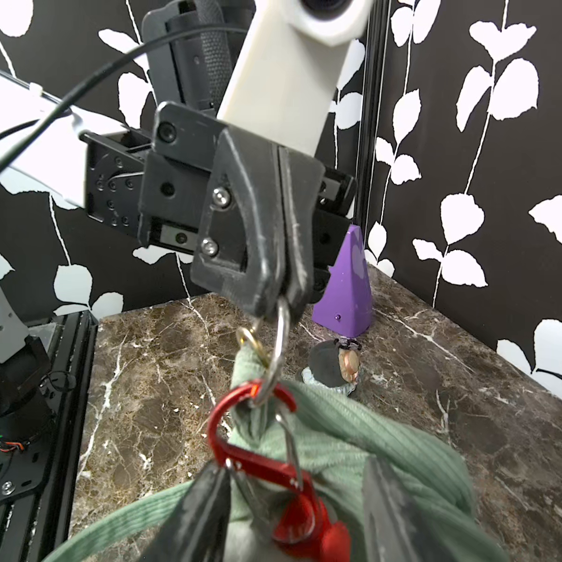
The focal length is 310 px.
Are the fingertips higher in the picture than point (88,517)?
yes

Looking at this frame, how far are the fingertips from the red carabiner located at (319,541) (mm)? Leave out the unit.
19

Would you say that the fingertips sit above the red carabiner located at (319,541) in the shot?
yes

